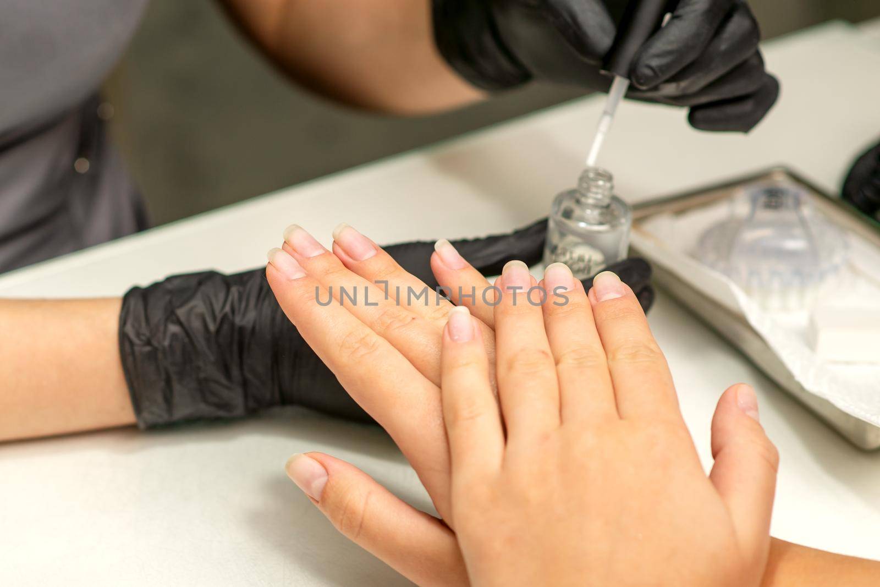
Question: How far is the black nitrile glove at pixel column 259, row 343 from where the picture was taken?
(1) 93.8 centimeters
(2) 44.2 centimeters
Answer: (2) 44.2 centimeters

Question: What is the true 3D distance from the glass nail polish bottle at pixel column 588, row 225 to the black nitrile glove at pixel column 259, row 343?
(1) 39.0 centimeters
(2) 12.8 centimeters
(3) 67.9 centimeters
(4) 22.4 centimeters
Answer: (2) 12.8 centimeters

Question: Using depth, how far is the point at column 836, row 125 from the point at column 75, row 329?
(1) 40.0 centimeters
(2) 25.3 centimeters
(3) 16.0 centimeters
(4) 63.2 centimeters
Answer: (1) 40.0 centimeters

Question: Given the point at column 75, row 329 and the point at column 836, row 125, return the one farther from the camera.
(1) the point at column 836, row 125
(2) the point at column 75, row 329
Answer: (1) the point at column 836, row 125

Question: How far does the camera sit from the glass nail polish bottle at pixel column 588, row 225?
(1) 44.9 centimeters
(2) 21.0 centimeters
(3) 9.8 centimeters
Answer: (1) 44.9 centimeters

